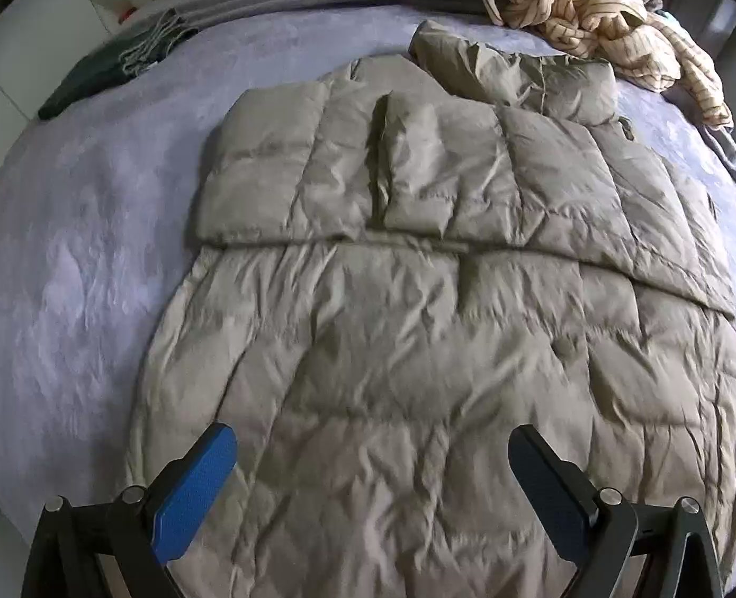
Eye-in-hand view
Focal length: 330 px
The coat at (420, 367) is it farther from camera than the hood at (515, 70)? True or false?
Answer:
False.
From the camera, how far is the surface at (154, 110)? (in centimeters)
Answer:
~30.0 centimeters.
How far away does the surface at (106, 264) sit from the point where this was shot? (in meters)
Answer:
~0.233 meters.
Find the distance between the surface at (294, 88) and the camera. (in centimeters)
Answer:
~23.4 centimeters.
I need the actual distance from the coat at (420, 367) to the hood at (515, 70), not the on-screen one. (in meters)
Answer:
~0.300 meters.
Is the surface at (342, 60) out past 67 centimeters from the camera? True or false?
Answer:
False.
